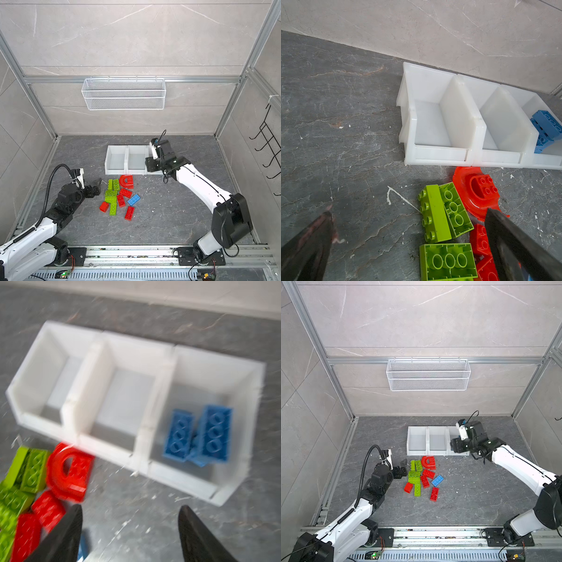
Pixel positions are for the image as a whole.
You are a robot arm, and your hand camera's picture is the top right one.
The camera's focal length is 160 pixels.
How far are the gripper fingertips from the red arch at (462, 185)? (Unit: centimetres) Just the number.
18.6
